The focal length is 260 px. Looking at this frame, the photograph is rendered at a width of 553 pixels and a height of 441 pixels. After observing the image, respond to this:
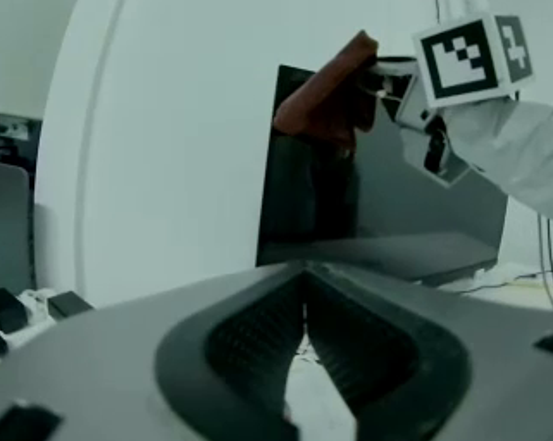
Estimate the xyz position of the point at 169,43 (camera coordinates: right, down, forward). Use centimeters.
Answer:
(-24.9, -36.8, 46.5)

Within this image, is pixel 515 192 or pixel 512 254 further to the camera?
pixel 512 254

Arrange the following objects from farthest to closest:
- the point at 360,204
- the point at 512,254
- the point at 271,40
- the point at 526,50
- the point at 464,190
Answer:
the point at 512,254 → the point at 271,40 → the point at 464,190 → the point at 360,204 → the point at 526,50

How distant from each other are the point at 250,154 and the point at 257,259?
0.27 metres

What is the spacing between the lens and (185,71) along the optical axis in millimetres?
490

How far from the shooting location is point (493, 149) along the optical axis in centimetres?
16.3

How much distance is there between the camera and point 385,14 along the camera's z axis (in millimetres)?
587

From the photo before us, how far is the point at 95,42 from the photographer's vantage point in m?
0.40

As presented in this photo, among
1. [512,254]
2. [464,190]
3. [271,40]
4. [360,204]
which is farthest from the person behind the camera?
[512,254]

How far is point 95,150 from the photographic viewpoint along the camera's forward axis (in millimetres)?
482

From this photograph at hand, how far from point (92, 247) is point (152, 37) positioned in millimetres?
472

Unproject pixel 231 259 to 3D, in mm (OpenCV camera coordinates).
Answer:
(-101, 89, 611)

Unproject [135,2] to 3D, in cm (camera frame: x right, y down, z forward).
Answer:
(-34.0, -45.6, 41.5)

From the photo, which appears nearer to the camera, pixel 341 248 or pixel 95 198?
pixel 341 248

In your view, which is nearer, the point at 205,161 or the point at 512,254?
the point at 205,161

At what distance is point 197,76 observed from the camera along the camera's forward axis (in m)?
0.50

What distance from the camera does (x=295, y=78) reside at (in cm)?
32.8

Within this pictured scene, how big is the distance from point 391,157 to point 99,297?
66.5cm

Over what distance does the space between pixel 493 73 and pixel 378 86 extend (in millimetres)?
121

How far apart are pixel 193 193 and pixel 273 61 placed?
0.36 m

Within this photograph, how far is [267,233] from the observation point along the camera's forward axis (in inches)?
15.41

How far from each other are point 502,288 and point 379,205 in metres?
0.58

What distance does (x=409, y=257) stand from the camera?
0.47 m
